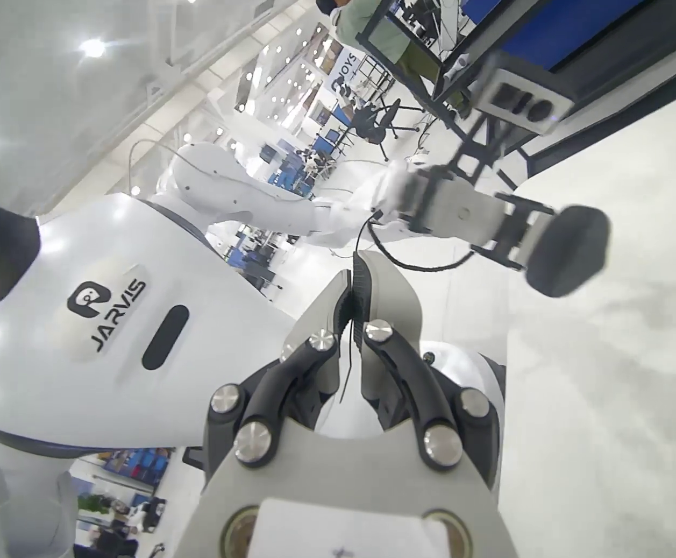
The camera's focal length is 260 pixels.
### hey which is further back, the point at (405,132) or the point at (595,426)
the point at (405,132)

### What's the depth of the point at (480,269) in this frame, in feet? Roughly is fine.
5 ft

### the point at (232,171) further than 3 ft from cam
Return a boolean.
false

